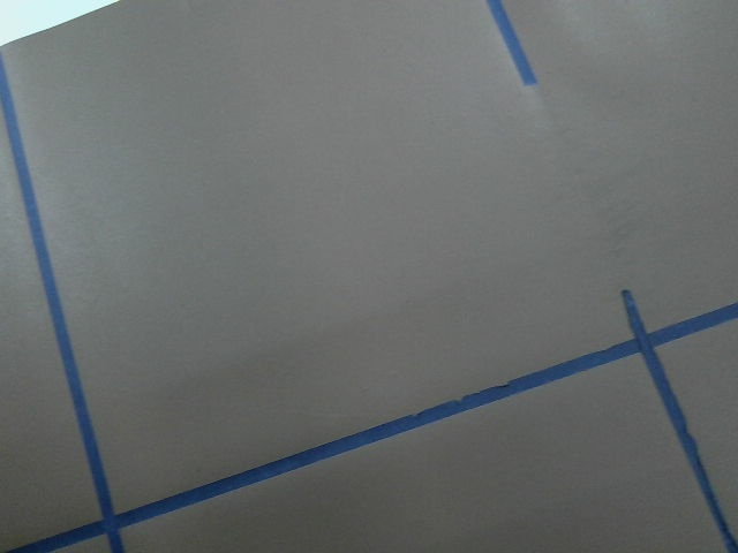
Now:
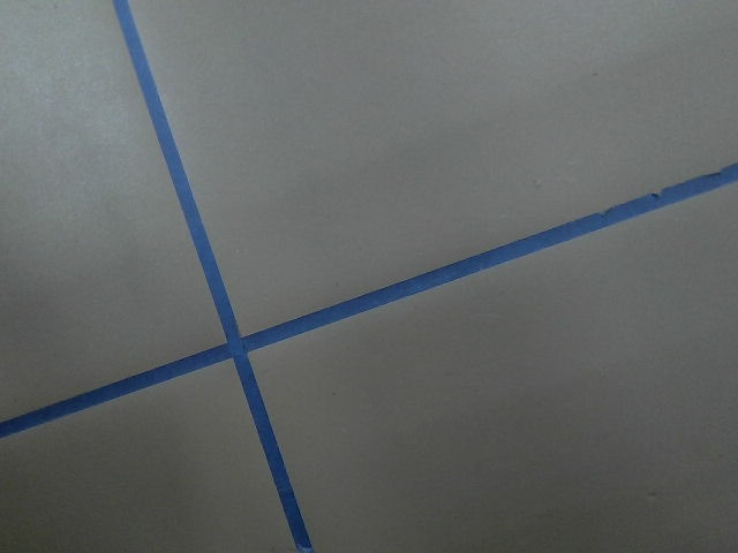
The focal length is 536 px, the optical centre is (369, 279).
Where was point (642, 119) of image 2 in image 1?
[447, 338]
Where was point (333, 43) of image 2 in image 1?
[206, 265]
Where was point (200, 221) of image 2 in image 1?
[86, 411]
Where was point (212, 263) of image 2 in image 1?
[94, 448]
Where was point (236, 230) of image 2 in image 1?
[117, 420]
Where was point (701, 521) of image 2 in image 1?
out of view
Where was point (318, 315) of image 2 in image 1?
[181, 497]
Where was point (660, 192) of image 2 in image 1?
[461, 399]
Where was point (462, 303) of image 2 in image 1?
[302, 490]
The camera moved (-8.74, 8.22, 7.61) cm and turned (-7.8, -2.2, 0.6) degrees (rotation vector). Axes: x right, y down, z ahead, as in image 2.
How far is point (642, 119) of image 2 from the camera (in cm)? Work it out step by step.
Match in image 1: (447, 338)
Lens distortion: small
Without the rotation = (447, 338) rotated by (7.8, 2.2, -0.6) degrees = (468, 264)
Shift in x = 468 - 642 = -174 px
Pixels from centre = 468 - 369 = 99 px
Depth = (focal length × move right - pixels from centre × move ahead) / shift = (536 × (-8.74) - 99 × 7.61) / (-174) = (-4684.64 - 753.39) / (-174) = -5438.03 / (-174) = 31.3 cm
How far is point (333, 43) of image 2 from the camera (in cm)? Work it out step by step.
Match in image 1: (206, 265)
Lens distortion: small
Without the rotation = (206, 265) rotated by (7.8, 2.2, -0.6) degrees = (226, 193)
Shift in y = 193 - 43 = 150 px
Pixels from centre = 193 - 279 = -86 px
Depth = (focal length × move down - pixels from centre × move ahead) / shift = (536 × 8.22 - (-86) × 7.61) / 150 = (4405.92 - (-654.46)) / 150 = 5060.38 / 150 = 33.7 cm
